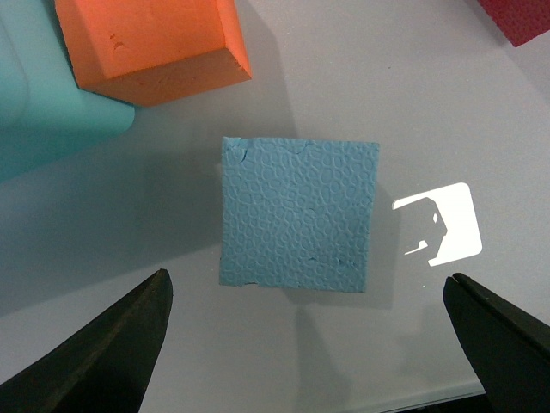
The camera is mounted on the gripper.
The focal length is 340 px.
> How far off is the spot at pixel [369, 85] from whoever took this picture?
A. 9.1 centimeters
B. 18.5 centimeters
C. 37.3 centimeters
D. 75.4 centimeters
B. 18.5 centimeters
> Could you estimate how far the spot at pixel [330, 159] is from the camera?
A. 35.4 centimeters
B. 59.4 centimeters
C. 21.1 centimeters
D. 12.6 centimeters
D. 12.6 centimeters
> Could you tell me how far apart the spot at pixel [369, 85] and the spot at pixel [288, 93] really are?
A. 3.1 centimeters
B. 6.3 centimeters
C. 4.4 centimeters
D. 8.9 centimeters
C. 4.4 centimeters
> Give the depth of the spot at pixel [76, 302] relative to the camera.
A. 43.6 centimeters
B. 21.6 centimeters
C. 10.7 centimeters
B. 21.6 centimeters
> Tell me the distance between the camera and the spot at pixel [494, 38].
A. 9.5 centimeters
B. 17.7 centimeters
B. 17.7 centimeters
> Along the viewing direction, how far away is the spot at pixel [192, 384]?
A. 21.5 centimeters
B. 46.5 centimeters
A. 21.5 centimeters
> In terms of distance to the camera, which is greater: the spot at pixel [139, 319] or the spot at pixel [288, 93]?
A. the spot at pixel [139, 319]
B. the spot at pixel [288, 93]
B. the spot at pixel [288, 93]
